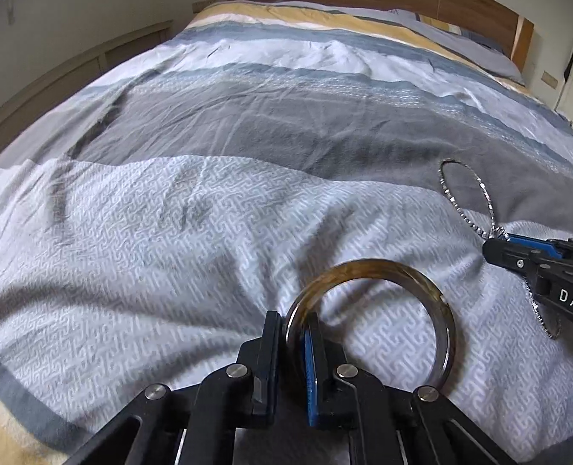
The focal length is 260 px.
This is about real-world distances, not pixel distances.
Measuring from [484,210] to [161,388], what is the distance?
0.214 m

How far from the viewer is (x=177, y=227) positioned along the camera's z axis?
13.3 centimetres

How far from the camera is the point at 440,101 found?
29.1cm

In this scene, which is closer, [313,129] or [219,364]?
[219,364]

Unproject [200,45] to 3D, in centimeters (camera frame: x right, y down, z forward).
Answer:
(-22.3, -48.9, 52.9)

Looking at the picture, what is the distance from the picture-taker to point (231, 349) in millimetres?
95

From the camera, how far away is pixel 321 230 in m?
0.134

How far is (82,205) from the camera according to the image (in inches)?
5.75

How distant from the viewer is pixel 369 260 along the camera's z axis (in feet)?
0.368

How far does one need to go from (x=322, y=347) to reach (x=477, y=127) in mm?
342

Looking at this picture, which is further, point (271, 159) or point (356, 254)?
point (271, 159)

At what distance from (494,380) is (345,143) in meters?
0.183

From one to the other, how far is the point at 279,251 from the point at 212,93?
225 millimetres

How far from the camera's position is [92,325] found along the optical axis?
93 millimetres

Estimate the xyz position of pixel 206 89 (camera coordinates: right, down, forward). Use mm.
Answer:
(-95, -172, 270)

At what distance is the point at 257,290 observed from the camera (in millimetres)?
111

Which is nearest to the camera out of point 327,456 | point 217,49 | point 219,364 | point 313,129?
point 327,456

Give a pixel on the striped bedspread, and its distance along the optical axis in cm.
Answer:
(157, 235), 12.9 cm

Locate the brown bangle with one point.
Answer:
(371, 316)
